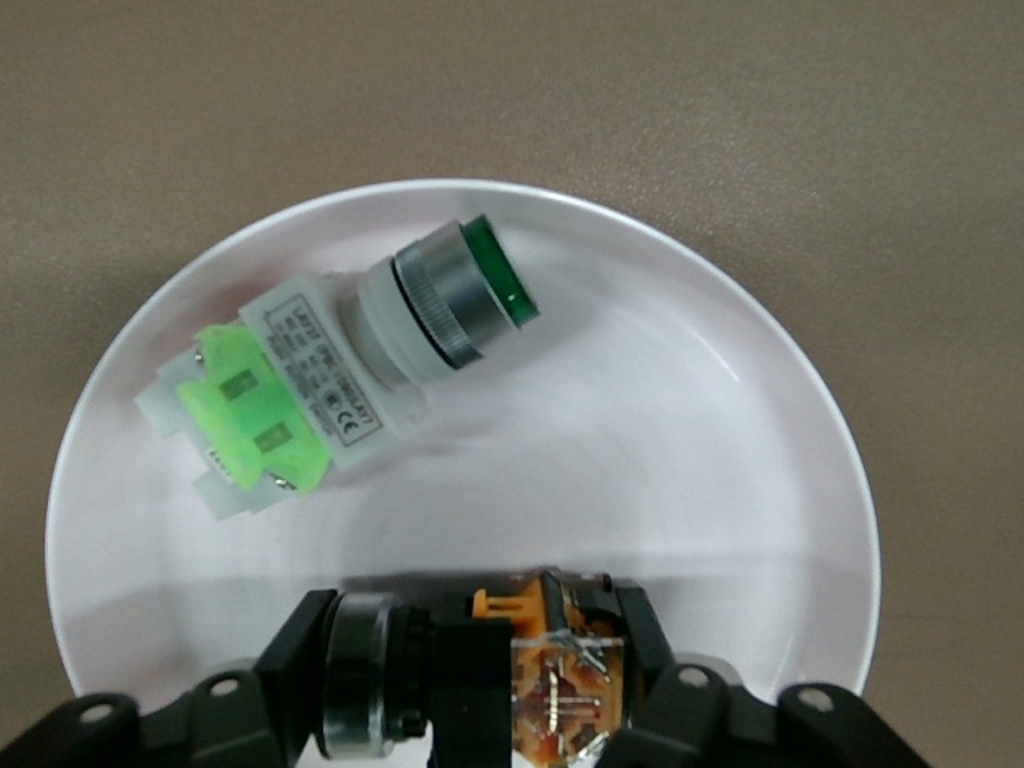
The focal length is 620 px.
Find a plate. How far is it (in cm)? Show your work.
Location: (652, 439)
Opposite edges: (61, 448), (850, 435)
Size in pixels = √((850 - 61)² + (448 - 435)²) = 789 px
Actual size ≈ 16.6 cm
Depth = focal length × actual size / size in pixels = 620 × 16.6 / 789 = 13.0 cm
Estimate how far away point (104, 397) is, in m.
0.130
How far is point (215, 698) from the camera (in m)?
0.107
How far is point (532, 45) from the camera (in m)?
0.131
